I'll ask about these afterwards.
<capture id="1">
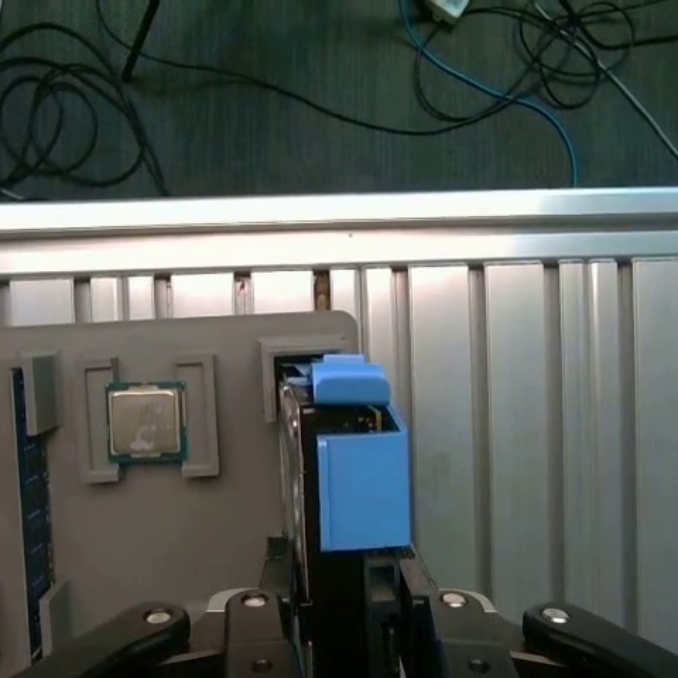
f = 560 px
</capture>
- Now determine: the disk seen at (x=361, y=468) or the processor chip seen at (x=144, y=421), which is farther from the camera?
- the processor chip
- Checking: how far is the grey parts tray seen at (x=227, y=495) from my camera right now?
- 10.8 inches
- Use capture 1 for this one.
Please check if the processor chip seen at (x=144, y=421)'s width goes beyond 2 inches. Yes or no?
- no
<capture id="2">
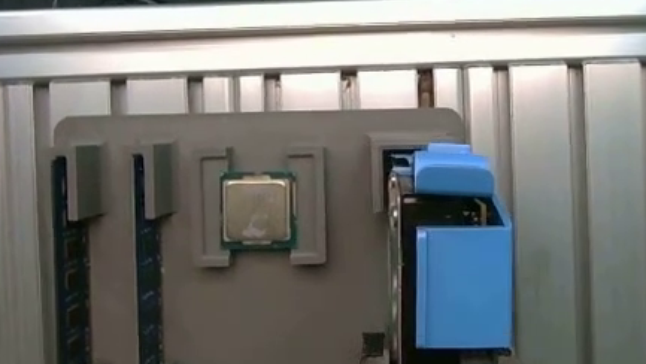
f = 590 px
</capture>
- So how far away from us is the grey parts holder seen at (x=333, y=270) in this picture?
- 11.7 inches
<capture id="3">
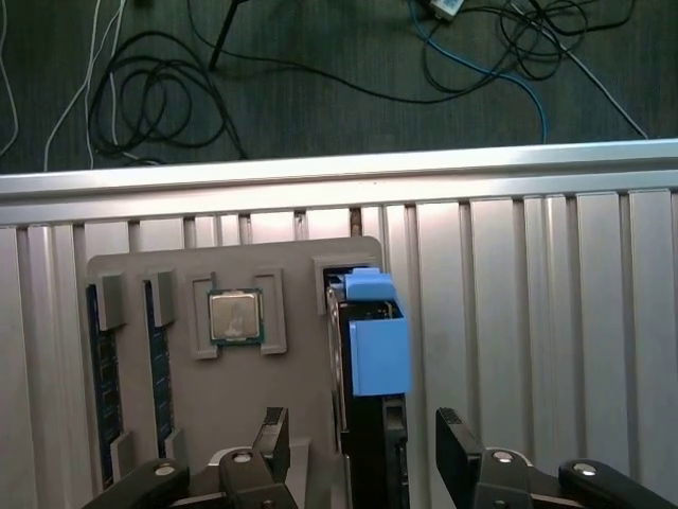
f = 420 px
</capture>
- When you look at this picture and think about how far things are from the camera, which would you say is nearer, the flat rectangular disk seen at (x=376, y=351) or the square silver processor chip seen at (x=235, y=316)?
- the flat rectangular disk
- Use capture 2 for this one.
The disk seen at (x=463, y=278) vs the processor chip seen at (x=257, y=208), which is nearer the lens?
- the disk
